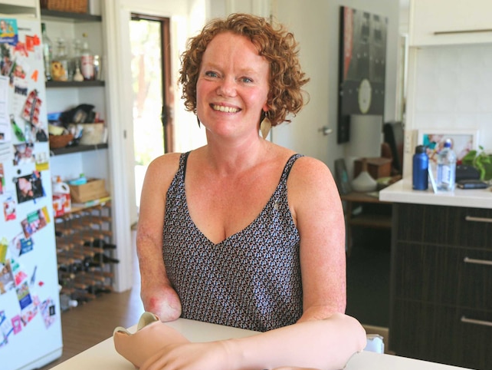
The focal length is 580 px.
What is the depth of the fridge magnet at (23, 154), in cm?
260.7
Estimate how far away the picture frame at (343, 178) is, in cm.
447.3
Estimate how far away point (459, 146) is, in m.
2.85
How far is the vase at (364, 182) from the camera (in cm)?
454.7
